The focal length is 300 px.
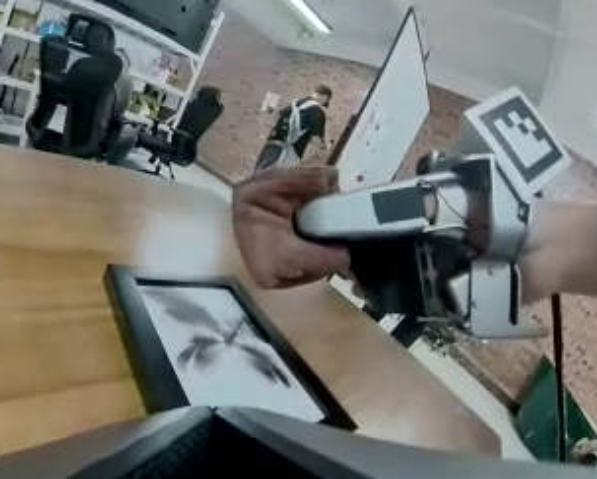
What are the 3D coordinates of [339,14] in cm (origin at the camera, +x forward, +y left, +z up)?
(322.4, -63.5, 262.8)

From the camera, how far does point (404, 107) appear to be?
5.559ft

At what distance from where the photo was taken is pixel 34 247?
0.149 meters

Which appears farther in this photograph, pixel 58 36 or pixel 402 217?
pixel 58 36

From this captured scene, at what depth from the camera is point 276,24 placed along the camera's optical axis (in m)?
3.887

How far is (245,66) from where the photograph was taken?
4.376 meters

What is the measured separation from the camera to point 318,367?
0.224 metres

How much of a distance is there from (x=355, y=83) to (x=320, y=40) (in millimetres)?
892

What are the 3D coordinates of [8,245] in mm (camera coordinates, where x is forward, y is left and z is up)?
(134, 185, -1)

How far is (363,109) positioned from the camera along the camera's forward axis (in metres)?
1.266

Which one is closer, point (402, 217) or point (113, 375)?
point (113, 375)

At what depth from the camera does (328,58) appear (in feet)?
12.708

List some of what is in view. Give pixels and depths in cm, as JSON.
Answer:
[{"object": "cloth", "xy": [274, 233], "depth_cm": 19.5}]

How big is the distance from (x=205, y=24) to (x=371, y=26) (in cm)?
349.5

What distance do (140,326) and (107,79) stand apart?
1771 mm

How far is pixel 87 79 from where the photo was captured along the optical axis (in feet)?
4.118

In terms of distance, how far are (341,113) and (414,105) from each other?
2.095 m

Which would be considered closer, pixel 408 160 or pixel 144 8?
pixel 144 8
